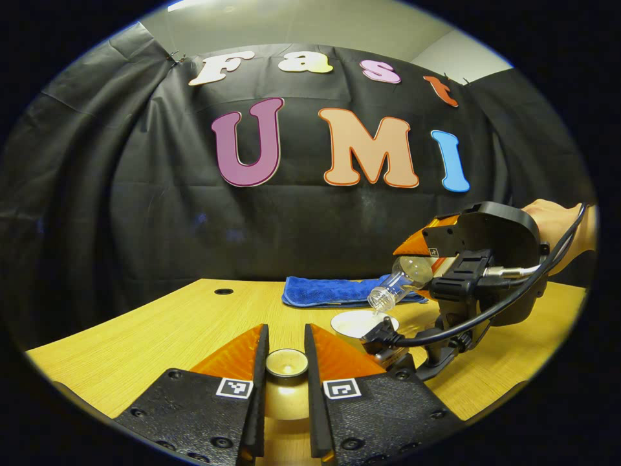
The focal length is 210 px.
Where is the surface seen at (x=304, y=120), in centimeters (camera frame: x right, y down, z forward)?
(-1.0, -43.1, 60.2)

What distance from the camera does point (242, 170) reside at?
23.55 inches

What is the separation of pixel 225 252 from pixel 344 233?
0.39 meters

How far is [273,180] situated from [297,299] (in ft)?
1.33

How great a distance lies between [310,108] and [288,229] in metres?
0.49

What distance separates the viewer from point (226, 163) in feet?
1.96

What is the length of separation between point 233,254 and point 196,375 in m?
0.61

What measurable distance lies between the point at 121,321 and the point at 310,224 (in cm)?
57.5

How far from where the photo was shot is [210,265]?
2.065 feet

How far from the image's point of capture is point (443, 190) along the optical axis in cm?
63.9

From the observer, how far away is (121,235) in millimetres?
457

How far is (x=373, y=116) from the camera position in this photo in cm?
61.3

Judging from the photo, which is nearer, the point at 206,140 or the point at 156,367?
the point at 156,367

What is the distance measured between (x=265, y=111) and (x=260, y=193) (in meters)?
0.29

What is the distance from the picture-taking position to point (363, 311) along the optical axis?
0.27 m

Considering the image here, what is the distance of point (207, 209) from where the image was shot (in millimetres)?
614

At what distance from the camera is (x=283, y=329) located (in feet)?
1.03

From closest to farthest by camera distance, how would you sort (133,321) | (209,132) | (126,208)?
1. (133,321)
2. (126,208)
3. (209,132)

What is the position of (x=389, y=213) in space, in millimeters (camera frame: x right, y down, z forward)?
(260, -73, 640)

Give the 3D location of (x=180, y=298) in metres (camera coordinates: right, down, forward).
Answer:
(-0.321, 0.187, 0.416)

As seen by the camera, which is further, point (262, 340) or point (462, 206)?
point (462, 206)

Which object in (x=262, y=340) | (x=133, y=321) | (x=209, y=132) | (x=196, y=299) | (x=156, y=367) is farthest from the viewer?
(x=209, y=132)

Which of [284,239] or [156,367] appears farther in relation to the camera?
[284,239]
